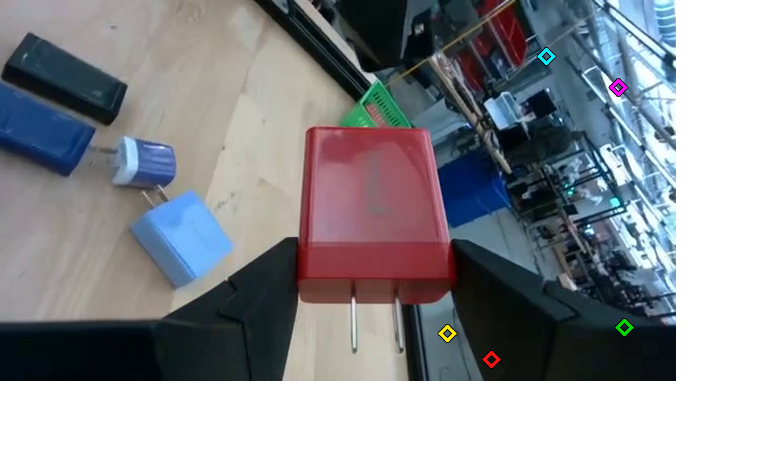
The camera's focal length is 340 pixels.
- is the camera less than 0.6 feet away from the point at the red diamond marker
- yes
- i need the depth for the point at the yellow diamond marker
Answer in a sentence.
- It's roughly 8.1 feet from the lens.
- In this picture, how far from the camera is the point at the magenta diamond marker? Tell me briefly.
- Approximately 13.9 feet.
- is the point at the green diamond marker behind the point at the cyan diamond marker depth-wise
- no
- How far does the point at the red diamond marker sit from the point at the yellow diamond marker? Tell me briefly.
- roughly 8.8 feet
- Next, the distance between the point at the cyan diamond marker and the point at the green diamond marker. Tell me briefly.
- 19.2 feet
